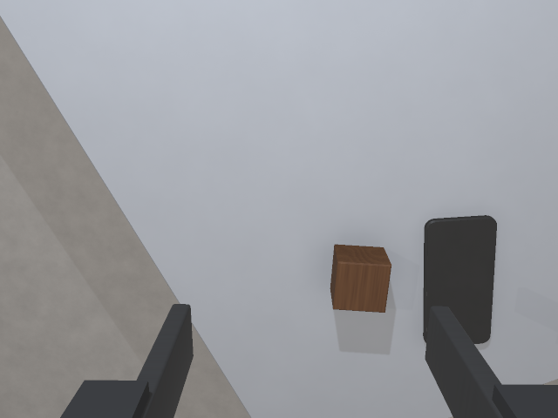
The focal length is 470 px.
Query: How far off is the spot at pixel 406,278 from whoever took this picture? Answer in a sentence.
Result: The depth is 0.496m.
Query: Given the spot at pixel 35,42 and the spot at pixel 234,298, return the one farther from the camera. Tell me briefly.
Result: The spot at pixel 234,298, I'd say.
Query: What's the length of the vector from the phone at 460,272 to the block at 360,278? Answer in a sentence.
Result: I get 0.115m.
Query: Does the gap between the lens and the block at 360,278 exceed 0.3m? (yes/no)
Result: Yes
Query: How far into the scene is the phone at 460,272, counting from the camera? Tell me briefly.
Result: Depth: 0.483m.
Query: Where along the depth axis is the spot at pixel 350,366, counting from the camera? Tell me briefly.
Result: Around 0.532m.
